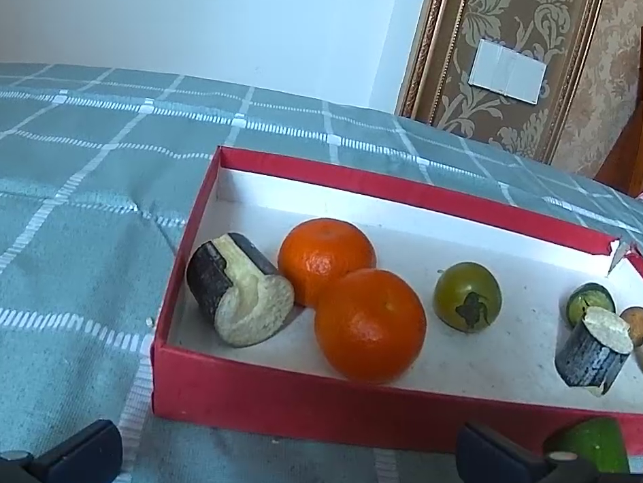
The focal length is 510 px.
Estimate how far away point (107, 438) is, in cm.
12.3
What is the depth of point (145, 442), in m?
0.158
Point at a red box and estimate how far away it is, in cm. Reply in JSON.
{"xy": [278, 388], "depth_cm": 15.5}
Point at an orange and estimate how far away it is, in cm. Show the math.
Location: (369, 317)
Opposite edges: (330, 286), (410, 365)
Size in pixels = √((410 - 330)² + (365 - 286)²) = 112 px
True size ≈ 4.3 cm
Distance = focal length × true size / size in pixels = 510 × 4.3 / 112 = 19.6 cm
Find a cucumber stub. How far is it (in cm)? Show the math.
Location: (241, 293)
Opposite edges: (197, 249), (276, 332)
Size in pixels = √((276 - 197)² + (332 - 249)²) = 115 px
True size ≈ 4.6 cm
Distance = focal length × true size / size in pixels = 510 × 4.6 / 115 = 20.4 cm
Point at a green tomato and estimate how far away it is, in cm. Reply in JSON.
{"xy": [467, 299], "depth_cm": 22.7}
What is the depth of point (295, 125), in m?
0.482
